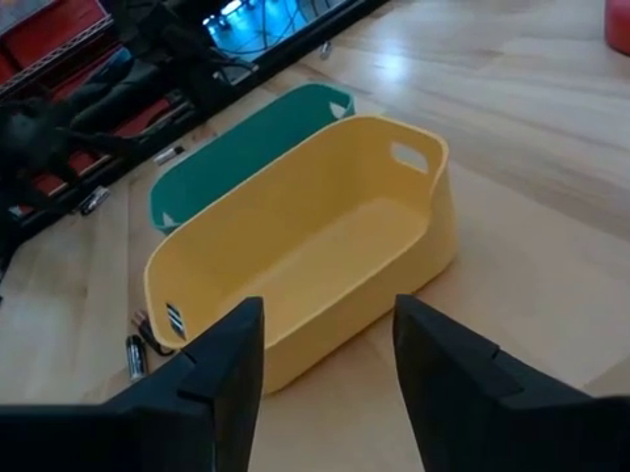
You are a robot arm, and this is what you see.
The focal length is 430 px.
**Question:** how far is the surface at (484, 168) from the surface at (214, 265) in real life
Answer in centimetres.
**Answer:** 17.3 cm

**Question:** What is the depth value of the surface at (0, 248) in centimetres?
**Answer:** 56.0 cm

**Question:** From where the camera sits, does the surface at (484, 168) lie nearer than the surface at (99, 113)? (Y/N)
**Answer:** Y

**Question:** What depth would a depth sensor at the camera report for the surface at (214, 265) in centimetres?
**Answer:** 25.4 cm

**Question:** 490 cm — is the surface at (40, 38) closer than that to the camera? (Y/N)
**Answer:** Y

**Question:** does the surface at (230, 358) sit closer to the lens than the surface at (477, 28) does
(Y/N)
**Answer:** Y

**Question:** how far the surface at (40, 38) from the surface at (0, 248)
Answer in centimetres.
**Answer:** 201.8 cm

